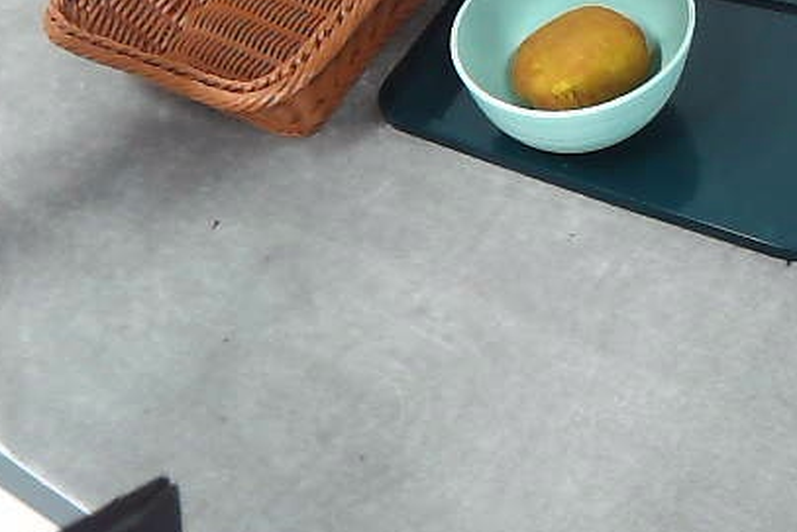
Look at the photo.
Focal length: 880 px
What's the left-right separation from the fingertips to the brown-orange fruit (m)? Right: 0.039 m
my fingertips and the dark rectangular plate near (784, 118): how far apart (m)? 0.375 m
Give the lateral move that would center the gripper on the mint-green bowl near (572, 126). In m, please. Right: 0.032 m
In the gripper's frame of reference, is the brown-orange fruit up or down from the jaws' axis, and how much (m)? Up: 0.021 m
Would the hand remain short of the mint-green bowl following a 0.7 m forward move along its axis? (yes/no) No
